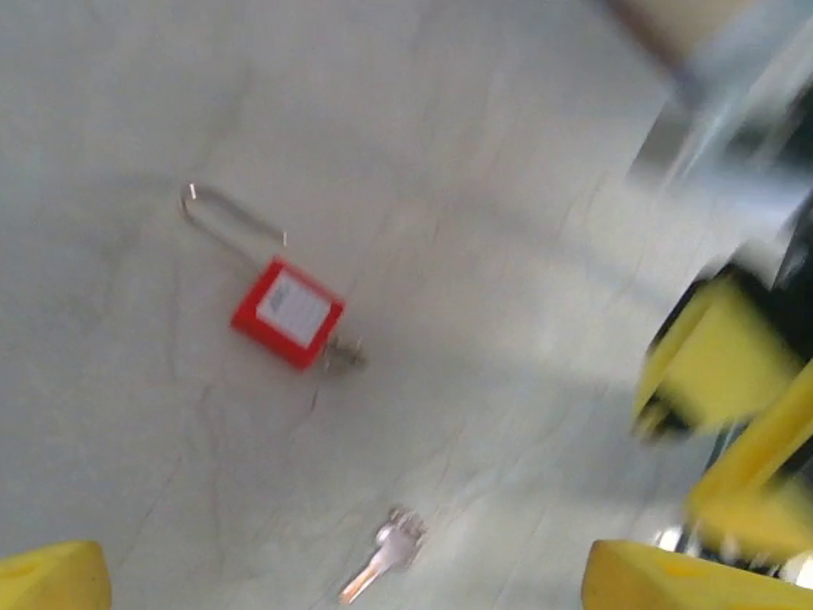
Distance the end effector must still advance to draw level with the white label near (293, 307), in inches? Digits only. 7.9
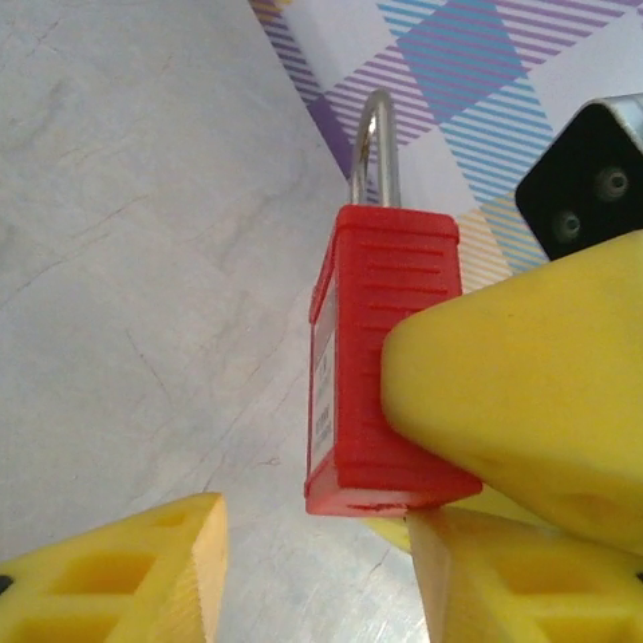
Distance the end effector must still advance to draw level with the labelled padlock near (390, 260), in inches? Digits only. 0.4
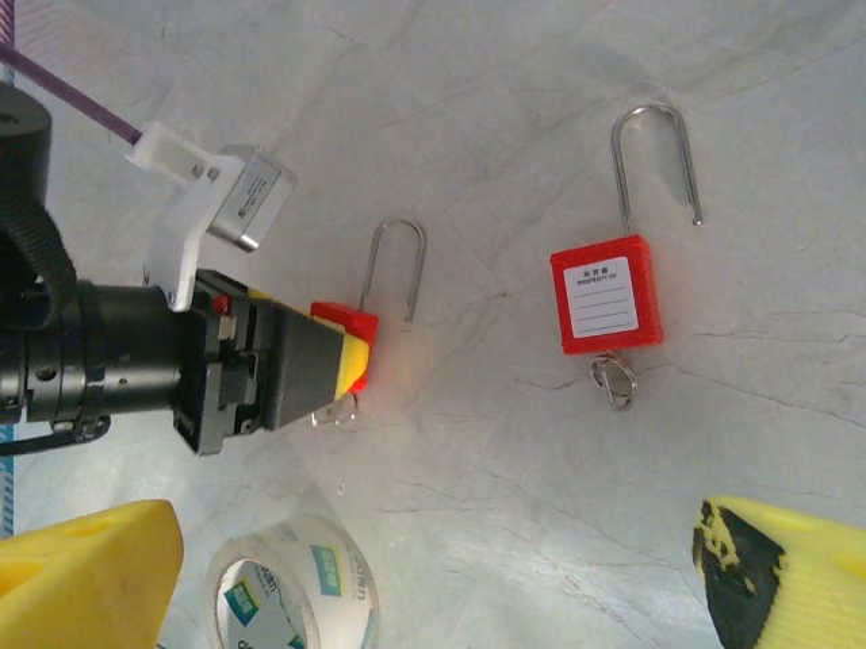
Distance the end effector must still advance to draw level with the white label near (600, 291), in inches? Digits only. 5.4
